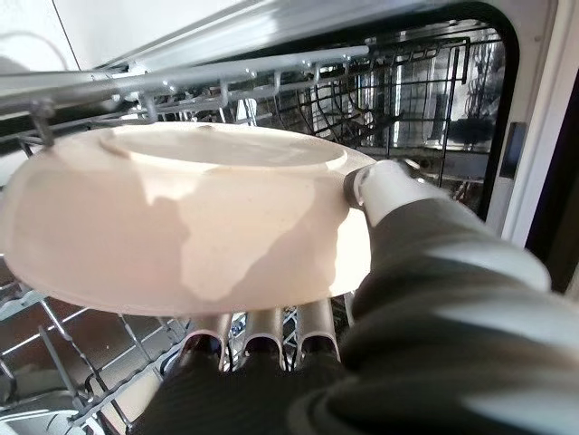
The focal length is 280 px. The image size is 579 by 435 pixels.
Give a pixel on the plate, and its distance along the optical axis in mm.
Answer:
(182, 227), 87 mm

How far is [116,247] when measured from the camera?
8.5 centimetres

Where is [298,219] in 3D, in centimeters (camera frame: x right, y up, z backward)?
(0.4, 0.1, -9.8)

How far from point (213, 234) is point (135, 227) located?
0.078 feet

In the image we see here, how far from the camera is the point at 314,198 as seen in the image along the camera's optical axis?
0.10 m

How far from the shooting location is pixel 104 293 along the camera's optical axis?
0.08m

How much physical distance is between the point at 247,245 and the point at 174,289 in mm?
26

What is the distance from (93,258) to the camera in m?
0.09

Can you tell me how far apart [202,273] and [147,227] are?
22 mm

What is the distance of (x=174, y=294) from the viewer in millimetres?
86

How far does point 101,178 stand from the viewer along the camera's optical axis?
89mm

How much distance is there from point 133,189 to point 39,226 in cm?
3.2

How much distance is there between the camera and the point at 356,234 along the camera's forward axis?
10.8 cm

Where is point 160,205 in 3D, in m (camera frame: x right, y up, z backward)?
(-0.040, 0.006, -0.087)

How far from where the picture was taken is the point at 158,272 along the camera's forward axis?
0.09 m
